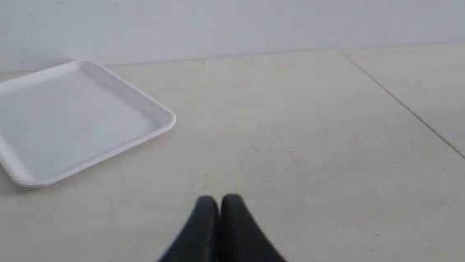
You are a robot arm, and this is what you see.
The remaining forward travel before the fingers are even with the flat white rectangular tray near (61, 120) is 15.1 inches.
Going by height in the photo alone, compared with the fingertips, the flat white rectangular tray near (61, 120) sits higher.
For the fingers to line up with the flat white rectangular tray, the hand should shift 7.9 inches to the left.
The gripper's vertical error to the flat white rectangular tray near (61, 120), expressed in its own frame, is 4.5 inches down.
